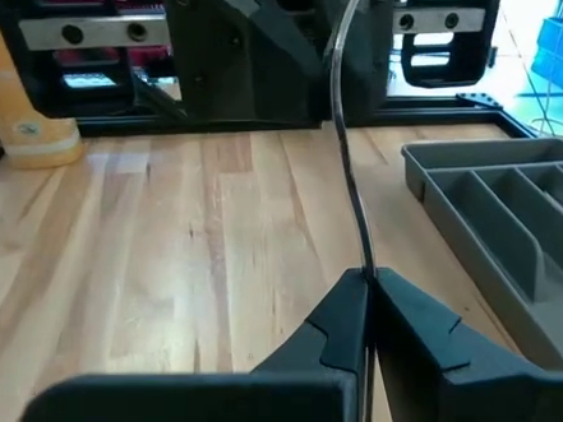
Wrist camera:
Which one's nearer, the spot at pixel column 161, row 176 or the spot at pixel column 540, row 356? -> the spot at pixel column 540, row 356
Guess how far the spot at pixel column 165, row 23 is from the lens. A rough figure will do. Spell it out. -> six inches
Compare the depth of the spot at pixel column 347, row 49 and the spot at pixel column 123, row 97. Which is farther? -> the spot at pixel column 123, row 97
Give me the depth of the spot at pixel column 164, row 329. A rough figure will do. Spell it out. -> thirteen inches
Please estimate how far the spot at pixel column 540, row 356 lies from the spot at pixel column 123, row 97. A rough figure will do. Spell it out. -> twelve inches
